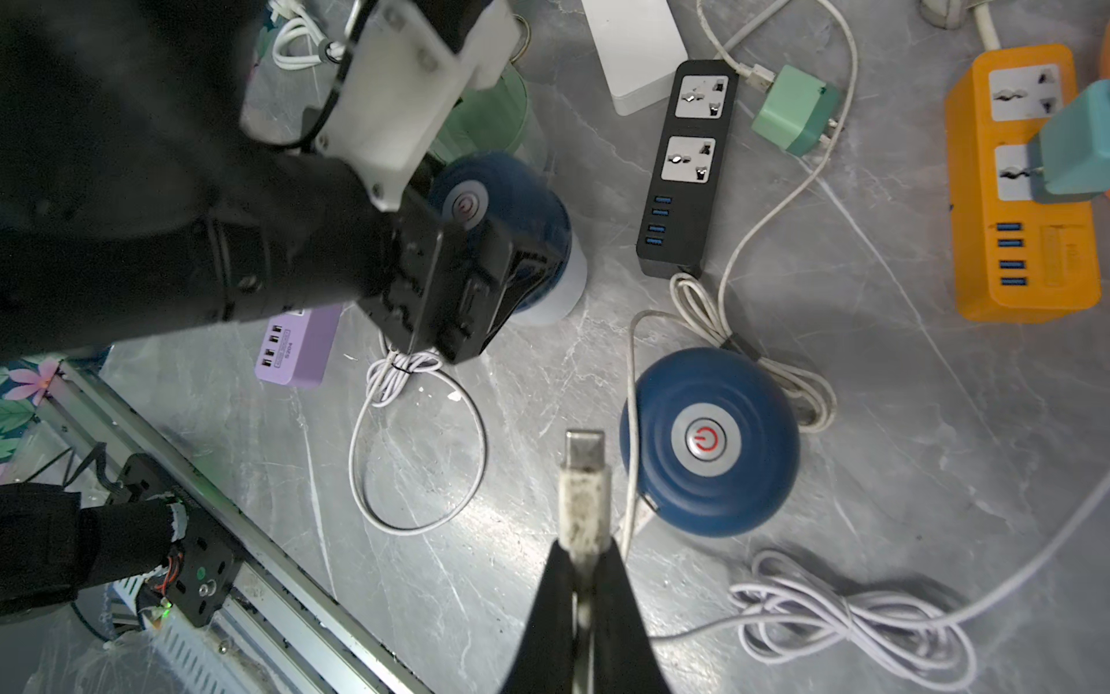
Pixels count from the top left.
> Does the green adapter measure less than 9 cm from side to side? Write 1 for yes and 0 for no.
1
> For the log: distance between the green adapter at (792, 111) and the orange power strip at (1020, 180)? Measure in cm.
roughly 13.4 cm
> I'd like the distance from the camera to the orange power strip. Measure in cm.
roughly 22.8 cm
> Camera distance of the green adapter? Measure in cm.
roughly 27.3 cm
